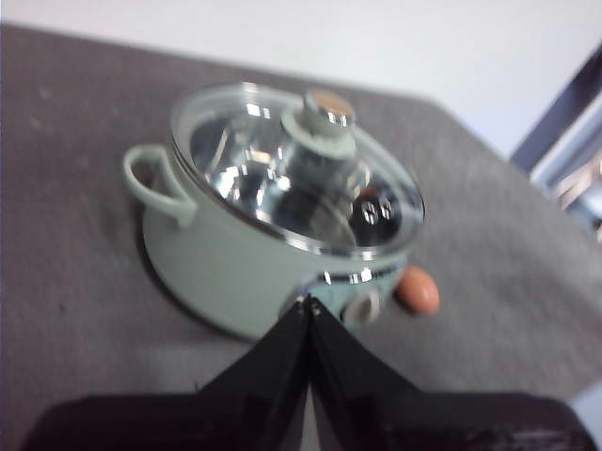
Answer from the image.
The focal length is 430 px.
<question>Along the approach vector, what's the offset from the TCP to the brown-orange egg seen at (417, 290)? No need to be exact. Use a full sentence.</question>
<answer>The remaining forward travel before the fingers are even with the brown-orange egg seen at (417, 290) is 0.31 meters.</answer>
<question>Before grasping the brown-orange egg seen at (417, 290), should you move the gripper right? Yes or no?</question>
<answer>yes</answer>
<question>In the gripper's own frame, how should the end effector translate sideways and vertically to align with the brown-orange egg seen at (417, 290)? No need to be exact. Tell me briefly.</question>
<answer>Go 0.12 meters right and 0.17 meters down.</answer>
